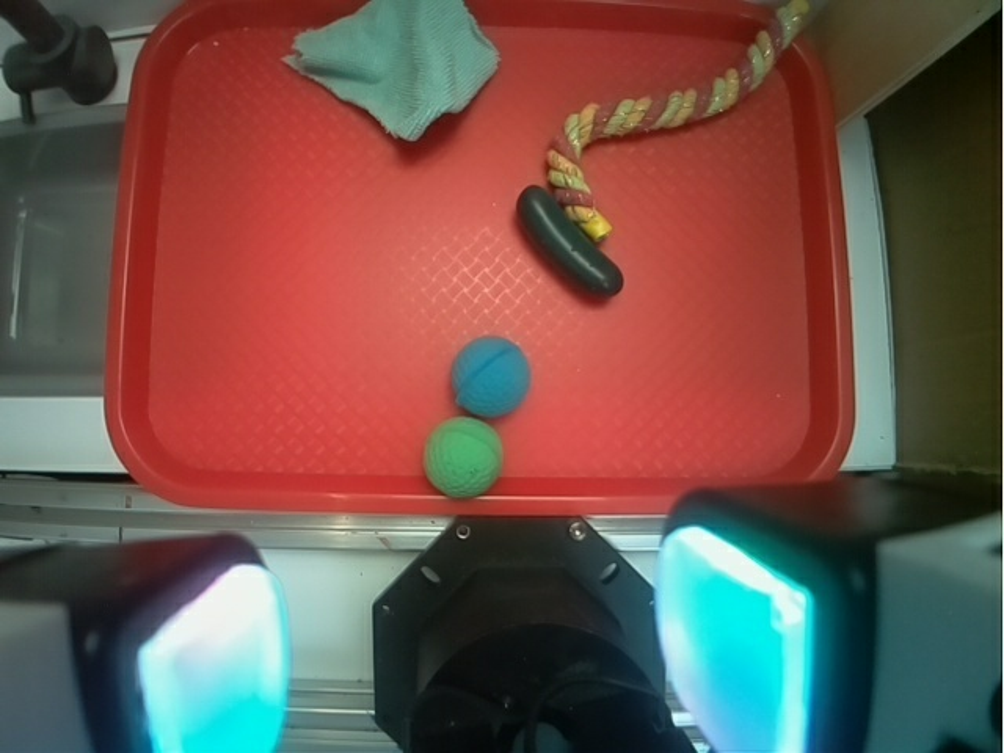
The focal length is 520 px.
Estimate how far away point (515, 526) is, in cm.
26.7
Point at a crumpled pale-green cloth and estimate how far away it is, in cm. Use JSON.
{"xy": [400, 61], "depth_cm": 27.5}
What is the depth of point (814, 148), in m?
0.288
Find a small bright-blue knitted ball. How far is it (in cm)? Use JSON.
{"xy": [491, 378], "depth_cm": 25.0}
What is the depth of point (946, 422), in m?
0.262
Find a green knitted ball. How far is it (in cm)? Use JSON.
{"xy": [465, 455], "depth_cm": 24.5}
